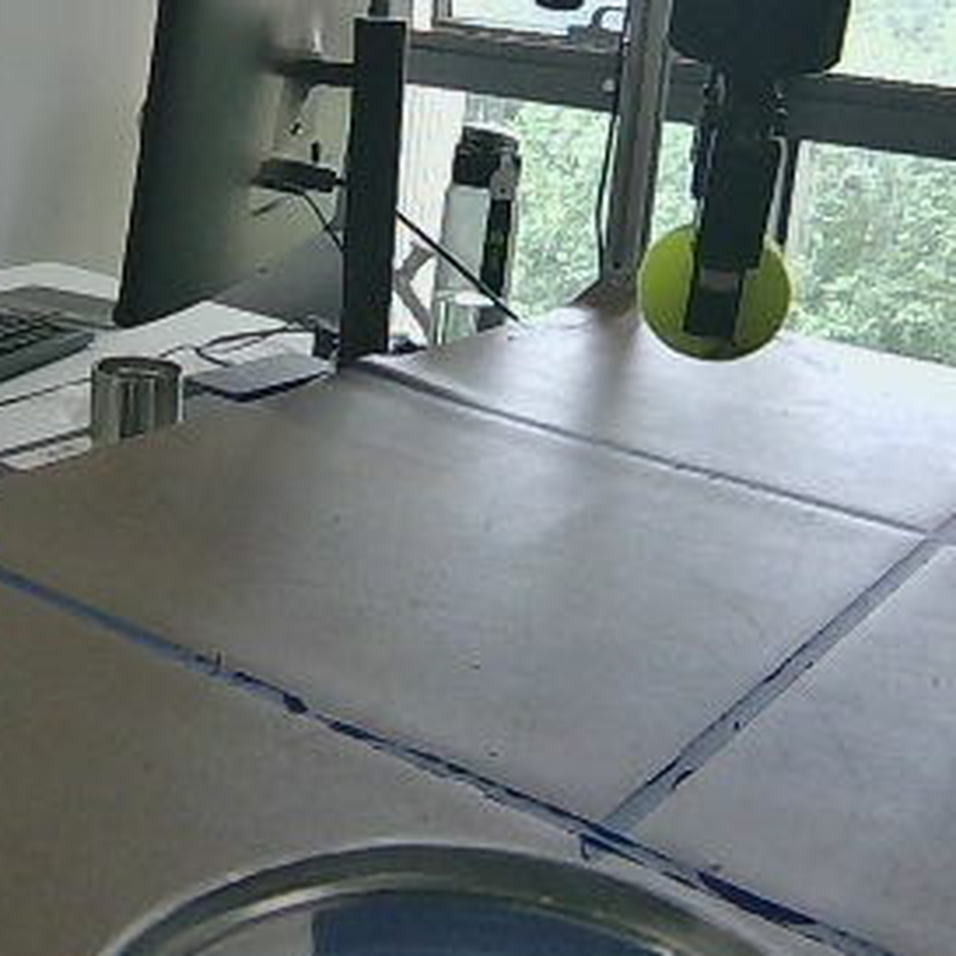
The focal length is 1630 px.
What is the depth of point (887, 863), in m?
0.56
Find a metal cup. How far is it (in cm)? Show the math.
Position in the image: (134, 390)
Endpoints: (92, 400), (180, 400)
Size in the image = 180 - 92 = 88 px
True size ~ 5.4 cm
Depth = focal length * true size / size in the image = 1630 * 5.4 / 88 = 100.0 cm
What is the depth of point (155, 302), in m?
1.08
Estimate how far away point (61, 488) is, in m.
0.86
